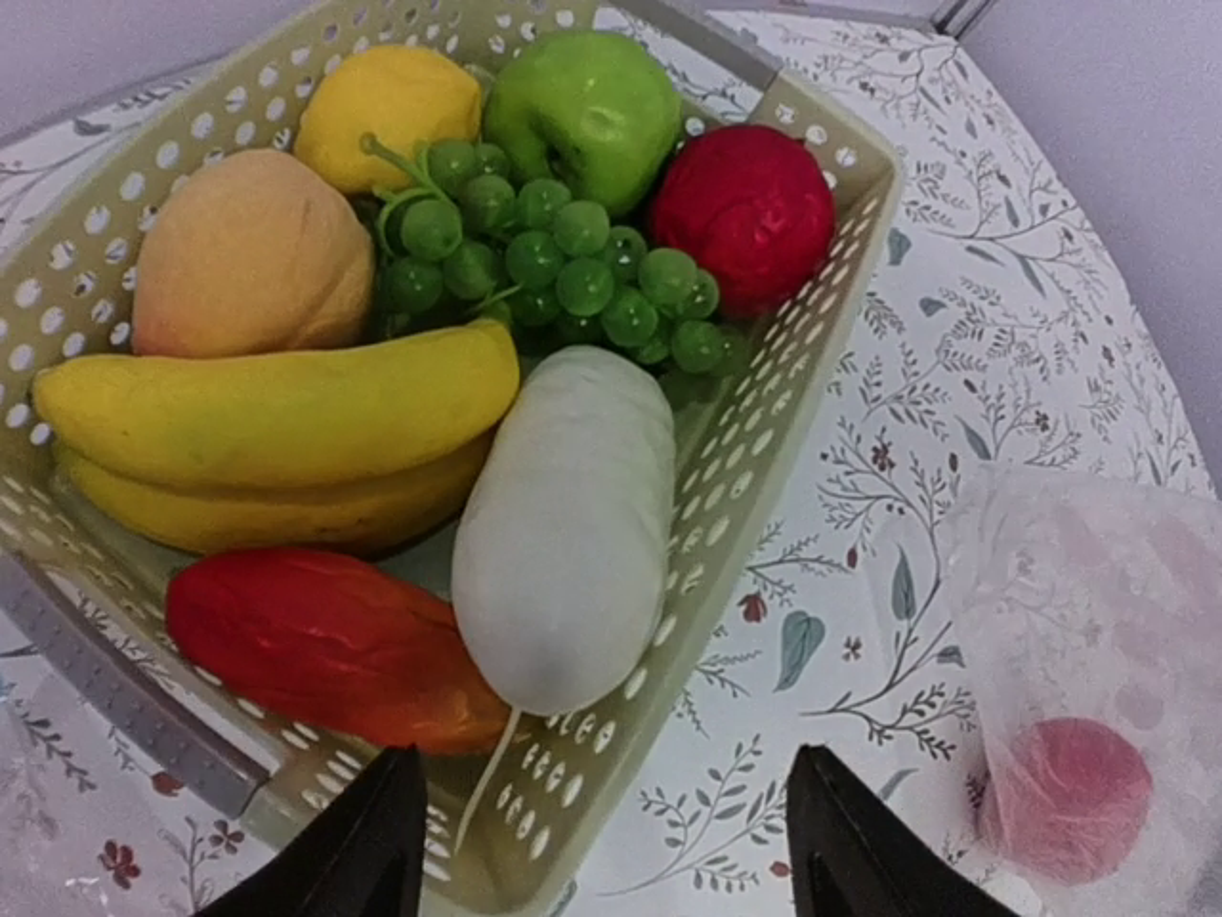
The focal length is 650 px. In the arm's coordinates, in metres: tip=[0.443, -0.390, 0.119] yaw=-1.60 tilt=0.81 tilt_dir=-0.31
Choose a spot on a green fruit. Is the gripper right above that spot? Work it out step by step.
Green fruit: at (583, 113)
Where the gripper would land: (516, 722)
Offset right in the image ≈ 0.007 m
Offset up in the image ≈ 0.196 m
Image right, in the arm's axes = (cos(yaw), sin(yaw)) = (cos(-1.60), sin(-1.60)) = (-0.029, -1.000)
Image up, in the arm's axes = (-sin(yaw), cos(yaw)) = (1.000, -0.029)
Move = offset right × image right + offset up × image up = 0.007 × (-0.029, -1.000) + 0.196 × (1.000, -0.029) = (0.196, -0.013) m
Goal = tip + move = (0.443, -0.390) + (0.196, -0.013) = (0.639, -0.403) m
Distance to move = √(0.196² + (-0.013)²) = 0.196 m
Lined up (within 0.02 m)? 0.196 ≥ 0.02, so no
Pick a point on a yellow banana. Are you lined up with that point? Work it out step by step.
Yellow banana: at (308, 419)
Where the gripper would land: (516, 722)
Offset right in the image ≈ -0.061 m
Offset up in the image ≈ 0.074 m
Image right, in the arm's axes = (cos(yaw), sin(yaw)) = (cos(-1.60), sin(-1.60)) = (-0.029, -1.000)
Image up, in the arm's axes = (-sin(yaw), cos(yaw)) = (1.000, -0.029)
Move = offset right × image right + offset up × image up = -0.061 × (-0.029, -1.000) + 0.074 × (1.000, -0.029) = (0.076, 0.059) m
Goal = tip + move = (0.443, -0.390) + (0.076, 0.059) = (0.519, -0.331) m
Distance to move = √(0.076² + 0.059²) = 0.096 m
Lined up (within 0.02 m)? 0.096 ≥ 0.02, so no
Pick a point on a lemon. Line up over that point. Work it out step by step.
Lemon: at (409, 96)
Where the gripper would land: (516, 722)
Offset right in the image ≈ -0.053 m
Offset up in the image ≈ 0.192 m
Image right, in the arm's axes = (cos(yaw), sin(yaw)) = (cos(-1.60), sin(-1.60)) = (-0.029, -1.000)
Image up, in the arm's axes = (-sin(yaw), cos(yaw)) = (1.000, -0.029)
Move = offset right × image right + offset up × image up = -0.053 × (-0.029, -1.000) + 0.192 × (1.000, -0.029) = (0.194, 0.047) m
Goal = tip + move = (0.443, -0.390) + (0.194, 0.047) = (0.637, -0.343) m
Distance to move = √(0.194² + 0.047²) = 0.200 m
Already lined up (within 0.02 m)? 0.200 ≥ 0.02, so no
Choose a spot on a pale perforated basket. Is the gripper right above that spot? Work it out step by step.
Pale perforated basket: at (83, 583)
Where the gripper would land: (516, 722)
Offset right in the image ≈ -0.120 m
Offset up in the image ≈ 0.029 m
Image right, in the arm's axes = (cos(yaw), sin(yaw)) = (cos(-1.60), sin(-1.60)) = (-0.029, -1.000)
Image up, in the arm's axes = (-sin(yaw), cos(yaw)) = (1.000, -0.029)
Move = offset right × image right + offset up × image up = -0.120 × (-0.029, -1.000) + 0.029 × (1.000, -0.029) = (0.032, 0.119) m
Goal = tip + move = (0.443, -0.390) + (0.032, 0.119) = (0.475, -0.271) m
Distance to move = √(0.032² + 0.119²) = 0.123 m
Lined up (within 0.02 m)? 0.123 ≥ 0.02, so no
